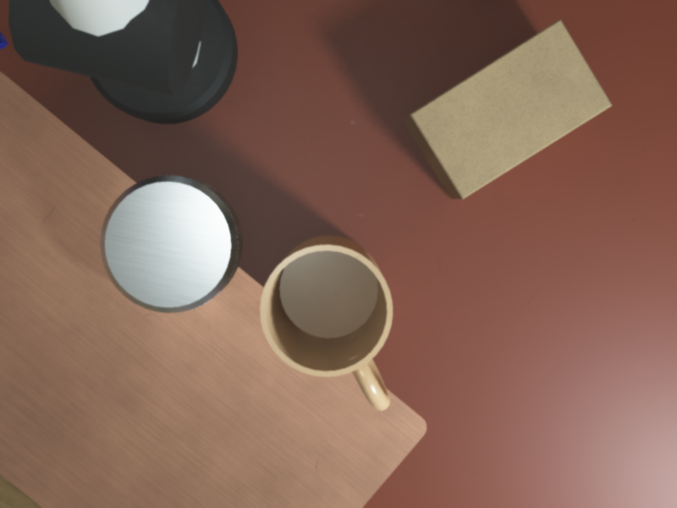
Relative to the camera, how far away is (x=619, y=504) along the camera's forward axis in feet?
1.886

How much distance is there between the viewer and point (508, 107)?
0.504m

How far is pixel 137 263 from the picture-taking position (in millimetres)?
529

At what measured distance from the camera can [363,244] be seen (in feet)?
1.849

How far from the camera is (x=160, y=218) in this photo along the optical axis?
20.73 inches

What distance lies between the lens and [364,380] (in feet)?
1.545

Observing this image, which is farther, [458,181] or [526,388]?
[526,388]

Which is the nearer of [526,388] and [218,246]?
[218,246]

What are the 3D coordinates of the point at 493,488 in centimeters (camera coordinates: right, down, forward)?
(10.3, 15.6, 57.4)

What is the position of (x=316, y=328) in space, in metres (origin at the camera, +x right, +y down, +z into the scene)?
(-0.015, 0.049, 0.562)

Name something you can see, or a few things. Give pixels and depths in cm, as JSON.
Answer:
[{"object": "can", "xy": [171, 243], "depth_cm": 52.8}, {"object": "mug", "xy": [329, 312], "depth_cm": 56.2}, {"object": "box", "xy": [507, 112], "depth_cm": 50.4}]

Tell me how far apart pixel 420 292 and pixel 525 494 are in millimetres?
152

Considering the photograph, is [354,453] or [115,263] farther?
[354,453]

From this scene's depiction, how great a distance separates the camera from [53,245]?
56.3 centimetres

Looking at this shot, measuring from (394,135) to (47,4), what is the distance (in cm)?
24.0

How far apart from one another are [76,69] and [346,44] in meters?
0.194

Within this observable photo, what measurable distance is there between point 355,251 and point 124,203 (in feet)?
0.525

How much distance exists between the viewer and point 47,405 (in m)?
0.570
